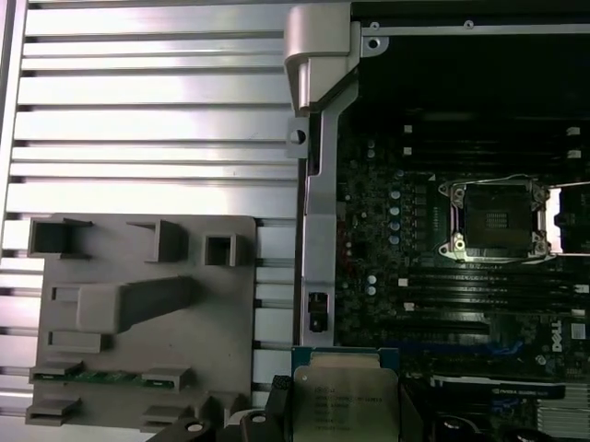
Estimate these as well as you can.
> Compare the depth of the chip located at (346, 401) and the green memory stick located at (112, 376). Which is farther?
The more distant is the green memory stick.
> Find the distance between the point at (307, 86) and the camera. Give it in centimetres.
I'd estimate 20.1 cm.
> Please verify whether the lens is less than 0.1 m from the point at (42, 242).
no
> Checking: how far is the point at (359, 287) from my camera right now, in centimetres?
Close to 32.8 cm.
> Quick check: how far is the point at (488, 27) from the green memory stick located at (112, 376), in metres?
0.398 m or so.
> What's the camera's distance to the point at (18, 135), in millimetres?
It's roughly 392 mm from the lens.
